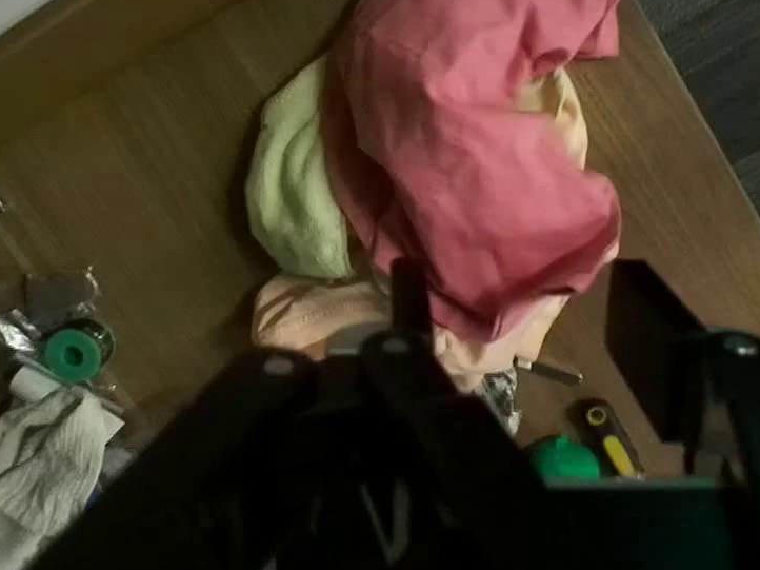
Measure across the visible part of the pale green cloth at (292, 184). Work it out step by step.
Real size ≈ 14.6 cm
Opposite edges: (280, 90), (305, 275)
Size in the image = sqrt((305 - 280)^2 + (275 - 90)^2) = 187 px
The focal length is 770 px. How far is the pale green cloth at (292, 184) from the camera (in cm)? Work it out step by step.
Depth = focal length * real size / size in the image = 770 * 14.6 / 187 = 60.1 cm
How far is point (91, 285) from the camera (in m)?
0.670
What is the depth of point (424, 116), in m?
0.507
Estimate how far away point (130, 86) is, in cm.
63.1
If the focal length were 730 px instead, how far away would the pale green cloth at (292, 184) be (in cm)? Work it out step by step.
Depth = focal length * real size / size in the image = 730 * 14.6 / 187 = 57.0 cm
